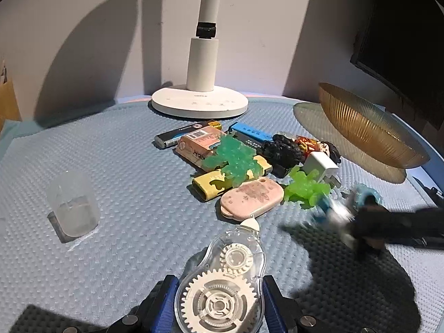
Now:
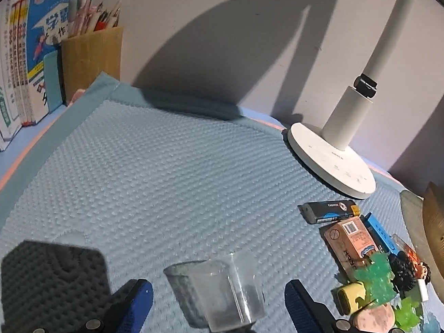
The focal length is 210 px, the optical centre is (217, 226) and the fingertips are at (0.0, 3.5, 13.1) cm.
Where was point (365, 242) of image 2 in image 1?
[217, 139]
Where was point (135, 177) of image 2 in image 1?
[32, 174]
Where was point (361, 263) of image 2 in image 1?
[211, 153]
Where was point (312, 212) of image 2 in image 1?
[160, 139]
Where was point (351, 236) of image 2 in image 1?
[197, 139]
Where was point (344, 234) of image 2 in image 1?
[189, 140]
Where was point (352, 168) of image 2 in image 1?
[215, 98]
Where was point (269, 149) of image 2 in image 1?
[131, 116]
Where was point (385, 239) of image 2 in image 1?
[260, 135]
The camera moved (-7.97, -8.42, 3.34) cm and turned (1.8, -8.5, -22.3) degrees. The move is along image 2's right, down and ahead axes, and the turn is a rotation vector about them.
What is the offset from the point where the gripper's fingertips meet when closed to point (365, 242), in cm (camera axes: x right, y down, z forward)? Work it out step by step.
Same point in image 1: (217, 139)
Lens distortion: too large to triangulate
Depth by eye ~ 16.2 cm
Right of the camera ~ 14.0 cm
Down from the camera ~ 1.5 cm
From the fingertips = (right, down, depth) - fingertips = (14.0, 1.5, 16.2) - (0.0, 3.5, 13.1) = (14.0, -2.0, 3.1) cm
If I closed now, would that point be between the fingertips? no
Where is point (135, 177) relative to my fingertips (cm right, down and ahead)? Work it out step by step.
Same point in image 1: (32, 174)
Lens distortion: too large to triangulate
Depth by eye ~ 16.2 cm
Right of the camera ~ -6.8 cm
Down from the camera ~ -4.0 cm
From the fingertips = (right, down, depth) - fingertips = (-6.8, -4.0, 16.2) - (0.0, 3.5, 13.1) = (-6.8, -7.5, 3.1) cm
If I closed now, would that point be between the fingertips? no
